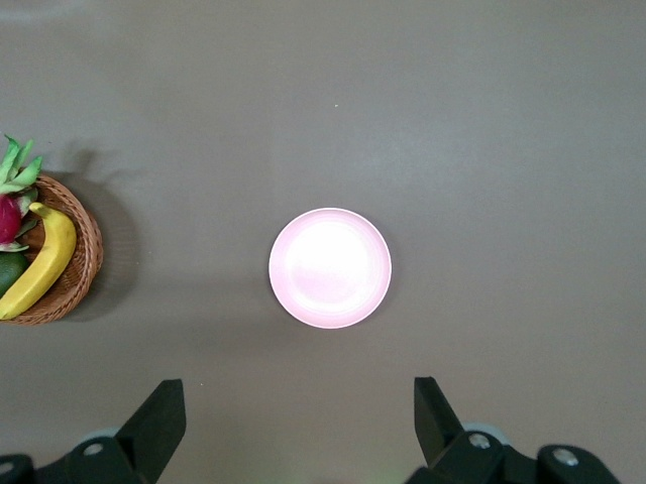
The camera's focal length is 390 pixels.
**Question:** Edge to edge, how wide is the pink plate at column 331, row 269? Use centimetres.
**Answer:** 19.8 centimetres.

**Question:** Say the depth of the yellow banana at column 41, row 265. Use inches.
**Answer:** 23.9 inches.

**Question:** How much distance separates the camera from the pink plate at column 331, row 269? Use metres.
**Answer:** 0.649 metres.

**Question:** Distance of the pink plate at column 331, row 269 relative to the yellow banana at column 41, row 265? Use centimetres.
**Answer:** 45.7 centimetres.

